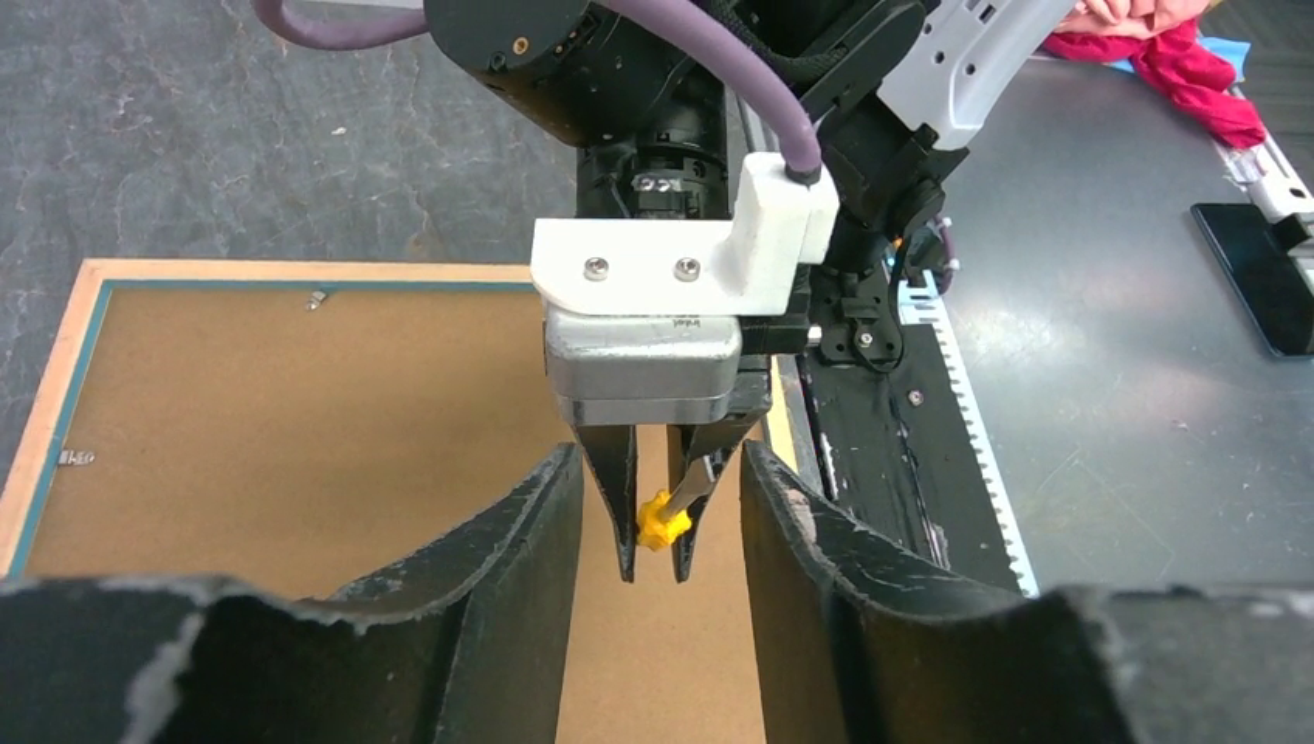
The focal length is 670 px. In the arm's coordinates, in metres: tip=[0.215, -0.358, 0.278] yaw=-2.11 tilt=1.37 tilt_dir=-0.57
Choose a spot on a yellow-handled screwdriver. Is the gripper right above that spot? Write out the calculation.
Yellow-handled screwdriver: at (663, 515)
Spot straight below the gripper: (609, 621)
Error right in the picture: about 0.011 m
Error up in the picture: about 0.013 m
Picture right, in the arm's axes = (cos(yaw), sin(yaw)) = (cos(-2.11), sin(-2.11)) = (-0.513, -0.858)
Picture up, in the arm's axes = (-sin(yaw), cos(yaw)) = (0.858, -0.513)
Move = error right * picture right + error up * picture up = 0.011 * (-0.513, -0.858) + 0.013 * (0.858, -0.513) = (0.006, -0.016) m
Target = tip + move = (0.215, -0.358) + (0.006, -0.016) = (0.221, -0.374) m
Distance to move = sqrt(0.006^2 + (-0.016)^2) = 0.017 m
Lined up (within 0.02 m)? 0.017 < 0.02, so yes
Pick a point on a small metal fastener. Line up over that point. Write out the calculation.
Small metal fastener: at (595, 267)
Spot straight below the gripper: (609, 621)
Error right in the picture: about -0.017 m
Error up in the picture: about 0.036 m
Picture right, in the arm's axes = (cos(yaw), sin(yaw)) = (cos(-2.11), sin(-2.11)) = (-0.513, -0.858)
Picture up, in the arm's axes = (-sin(yaw), cos(yaw)) = (0.858, -0.513)
Move = error right * picture right + error up * picture up = -0.017 * (-0.513, -0.858) + 0.036 * (0.858, -0.513) = (0.040, -0.004) m
Target = tip + move = (0.215, -0.358) + (0.040, -0.004) = (0.255, -0.362) m
Distance to move = sqrt(0.040^2 + (-0.004)^2) = 0.040 m
Lined up to begin with (within 0.02 m)? 0.040 >= 0.02, so no
